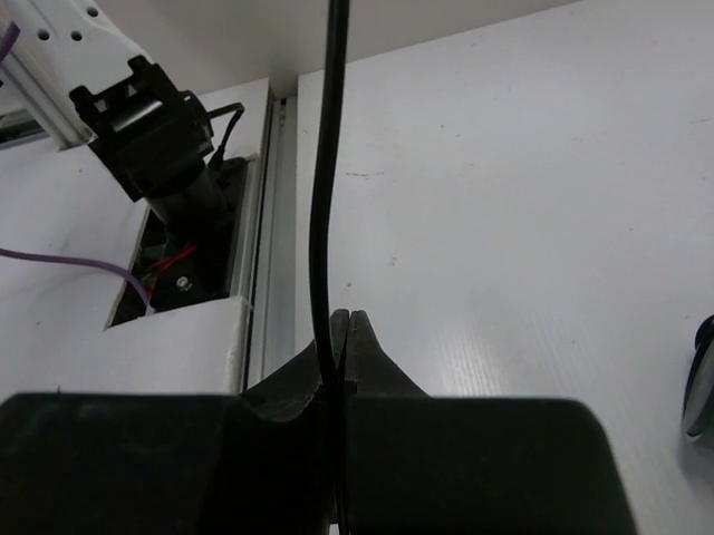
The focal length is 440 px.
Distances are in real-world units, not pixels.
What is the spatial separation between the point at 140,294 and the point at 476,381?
304 millimetres

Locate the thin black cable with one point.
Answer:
(325, 201)

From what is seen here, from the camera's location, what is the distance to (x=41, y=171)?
1.972 ft

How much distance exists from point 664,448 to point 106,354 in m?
0.388

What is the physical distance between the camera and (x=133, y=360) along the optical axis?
0.341 meters

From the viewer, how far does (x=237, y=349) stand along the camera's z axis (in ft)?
1.074

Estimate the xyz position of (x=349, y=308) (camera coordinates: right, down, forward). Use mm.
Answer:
(-13, 33, 333)

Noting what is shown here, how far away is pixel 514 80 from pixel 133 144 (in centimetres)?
39.6

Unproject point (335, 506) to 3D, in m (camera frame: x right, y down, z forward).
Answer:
(-0.005, 0.042, 0.075)

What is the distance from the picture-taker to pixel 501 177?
1.279 ft

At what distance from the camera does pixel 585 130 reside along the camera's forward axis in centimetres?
40.6

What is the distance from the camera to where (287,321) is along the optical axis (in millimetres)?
341

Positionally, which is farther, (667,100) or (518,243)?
(667,100)

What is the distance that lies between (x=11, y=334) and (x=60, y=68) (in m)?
0.253

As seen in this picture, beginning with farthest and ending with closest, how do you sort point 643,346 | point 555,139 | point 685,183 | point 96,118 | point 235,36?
point 235,36, point 555,139, point 685,183, point 96,118, point 643,346

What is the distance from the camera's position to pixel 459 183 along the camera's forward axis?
39.8cm

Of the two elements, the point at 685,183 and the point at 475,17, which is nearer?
the point at 685,183

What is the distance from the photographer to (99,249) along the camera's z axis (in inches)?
17.75
